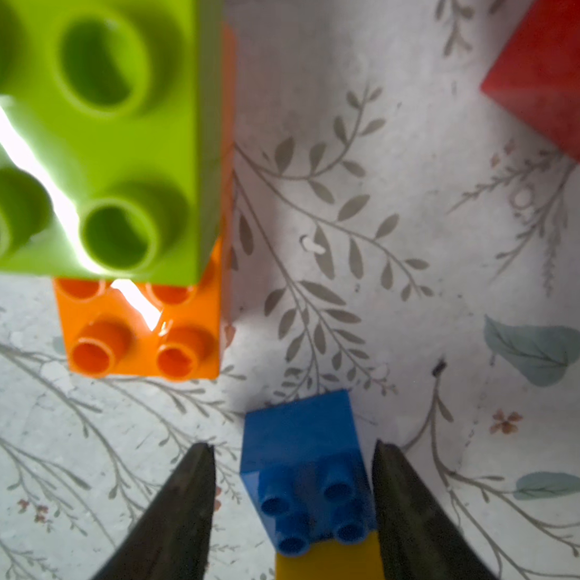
<question>If the orange brick near 141,332 were put where the lime green brick near 56,119 is and the lime green brick near 56,119 where the orange brick near 141,332 is, would the lime green brick near 56,119 be moving away from the camera?</question>
<answer>yes</answer>
<question>If the rule is 'grab the orange brick near 141,332 unless it is closer to the camera than the lime green brick near 56,119', should the orange brick near 141,332 be grabbed?</question>
<answer>yes</answer>
<question>Turned upside down by a half turn, would the image show the lime green brick near 56,119 in its left half?</question>
<answer>no</answer>
